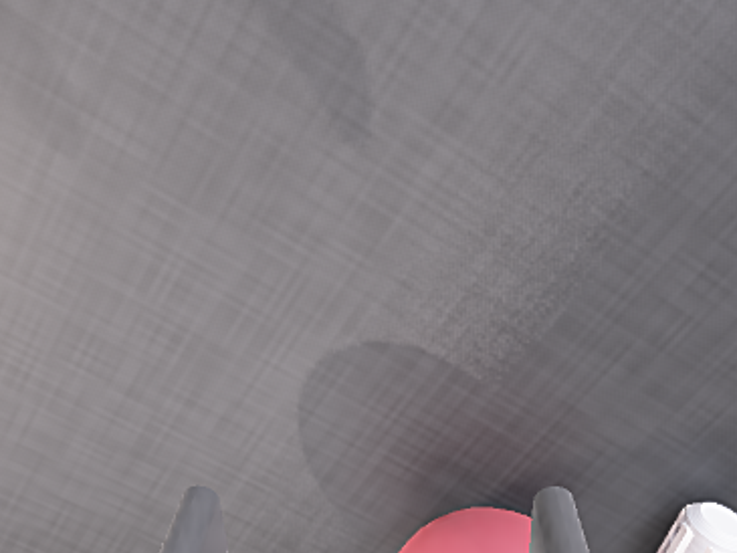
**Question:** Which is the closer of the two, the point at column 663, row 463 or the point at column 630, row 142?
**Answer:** the point at column 630, row 142

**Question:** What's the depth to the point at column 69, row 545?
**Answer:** 249 millimetres

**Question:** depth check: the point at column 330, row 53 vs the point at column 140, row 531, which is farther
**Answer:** the point at column 140, row 531

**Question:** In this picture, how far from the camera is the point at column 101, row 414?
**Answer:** 225 millimetres

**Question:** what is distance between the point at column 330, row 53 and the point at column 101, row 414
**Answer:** 133 millimetres

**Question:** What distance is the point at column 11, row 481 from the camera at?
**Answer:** 237 millimetres

